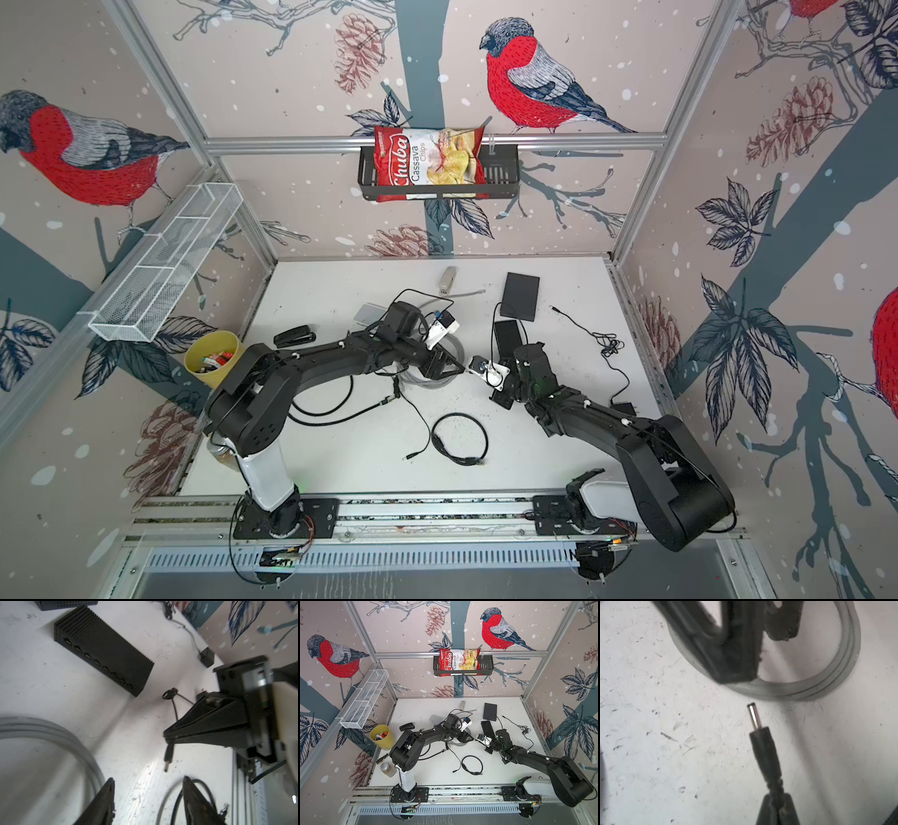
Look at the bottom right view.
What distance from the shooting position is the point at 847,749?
184 mm

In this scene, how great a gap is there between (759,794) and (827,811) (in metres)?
0.050

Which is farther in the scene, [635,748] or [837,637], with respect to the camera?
[837,637]

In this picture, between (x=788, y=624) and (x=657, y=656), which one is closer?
(x=788, y=624)

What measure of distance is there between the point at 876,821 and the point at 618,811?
170mm

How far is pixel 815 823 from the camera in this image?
0.544ft

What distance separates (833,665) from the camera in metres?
0.184

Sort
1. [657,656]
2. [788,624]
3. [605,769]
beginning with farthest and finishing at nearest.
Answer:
[657,656], [605,769], [788,624]

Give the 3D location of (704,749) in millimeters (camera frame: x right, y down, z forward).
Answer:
(-28, 22, 165)

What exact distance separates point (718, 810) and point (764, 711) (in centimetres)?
6.8

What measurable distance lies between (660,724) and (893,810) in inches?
7.10

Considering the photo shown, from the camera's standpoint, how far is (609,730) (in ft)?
0.519

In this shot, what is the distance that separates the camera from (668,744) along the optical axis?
162 mm

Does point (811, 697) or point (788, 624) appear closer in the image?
point (788, 624)

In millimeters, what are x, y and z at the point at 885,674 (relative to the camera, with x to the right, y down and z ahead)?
(137, -36, 213)

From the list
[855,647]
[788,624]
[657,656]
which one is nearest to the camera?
[788,624]

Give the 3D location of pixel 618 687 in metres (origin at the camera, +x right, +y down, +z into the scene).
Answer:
(-0.085, -0.017, 0.165)

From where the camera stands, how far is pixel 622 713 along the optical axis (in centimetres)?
16.2

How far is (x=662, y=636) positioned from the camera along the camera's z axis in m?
0.180

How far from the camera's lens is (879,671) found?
21.3 cm

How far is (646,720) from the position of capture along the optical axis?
0.536 ft

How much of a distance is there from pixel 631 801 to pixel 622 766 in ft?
0.064

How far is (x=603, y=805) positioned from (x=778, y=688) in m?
0.121
